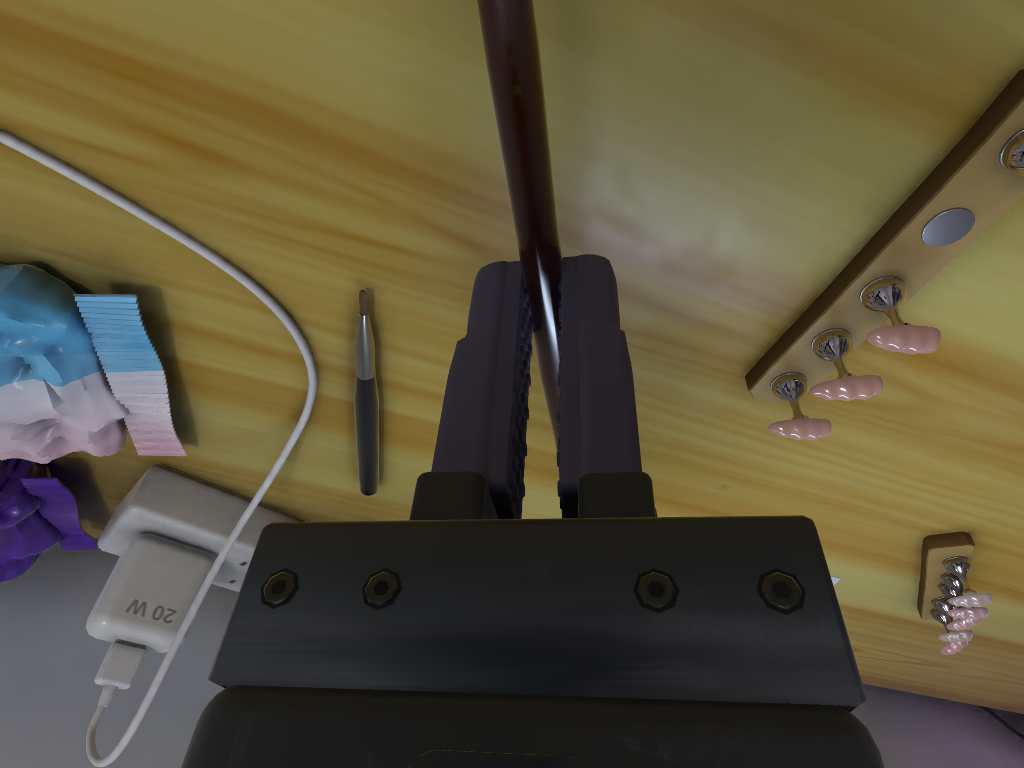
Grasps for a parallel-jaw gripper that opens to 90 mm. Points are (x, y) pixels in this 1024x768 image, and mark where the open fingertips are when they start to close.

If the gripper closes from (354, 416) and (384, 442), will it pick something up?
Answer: No

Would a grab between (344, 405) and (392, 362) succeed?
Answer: No

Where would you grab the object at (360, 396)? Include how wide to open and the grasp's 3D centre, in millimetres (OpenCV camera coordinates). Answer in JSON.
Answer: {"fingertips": [[329, 398], [407, 410]], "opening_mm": 32, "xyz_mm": [-60, 9, 243]}

